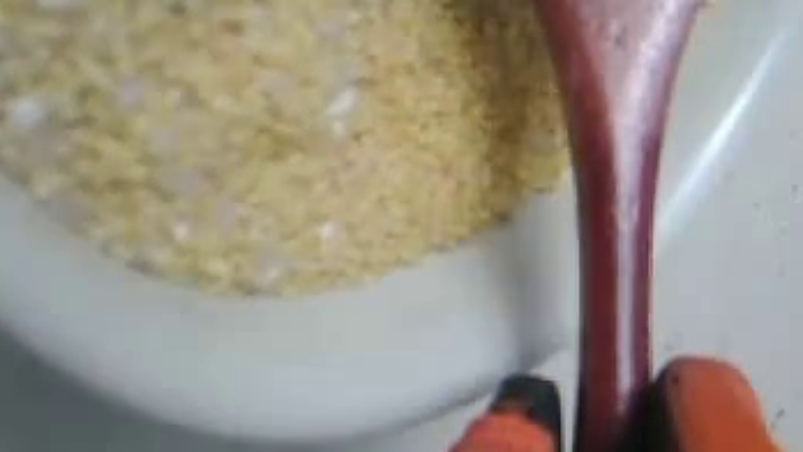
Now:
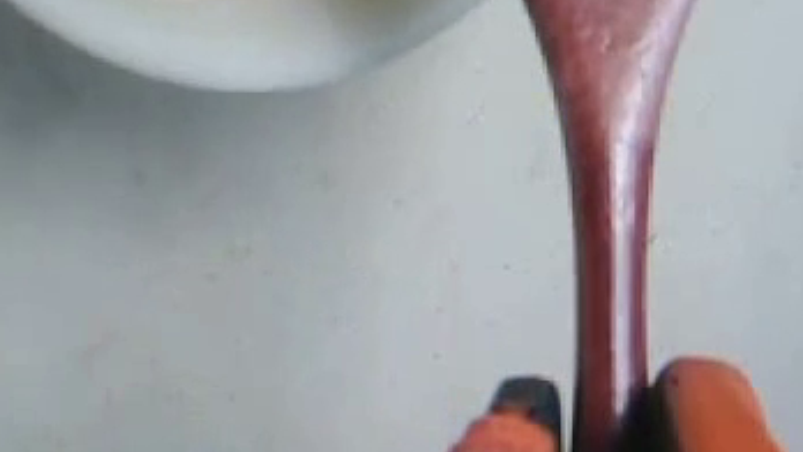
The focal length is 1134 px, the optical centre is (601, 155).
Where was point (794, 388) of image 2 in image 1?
out of view
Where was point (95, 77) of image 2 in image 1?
hidden
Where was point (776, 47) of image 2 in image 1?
out of view
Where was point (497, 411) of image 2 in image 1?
on the gripper
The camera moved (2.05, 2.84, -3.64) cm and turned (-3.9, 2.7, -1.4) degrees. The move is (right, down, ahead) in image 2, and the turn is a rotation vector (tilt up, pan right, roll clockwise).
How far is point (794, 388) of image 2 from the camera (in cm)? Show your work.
In image 1: out of view, so can't triangulate
Depth ≈ 57.9 cm
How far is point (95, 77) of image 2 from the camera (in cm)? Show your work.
In image 1: hidden, so can't triangulate
Depth ≈ 20.3 cm
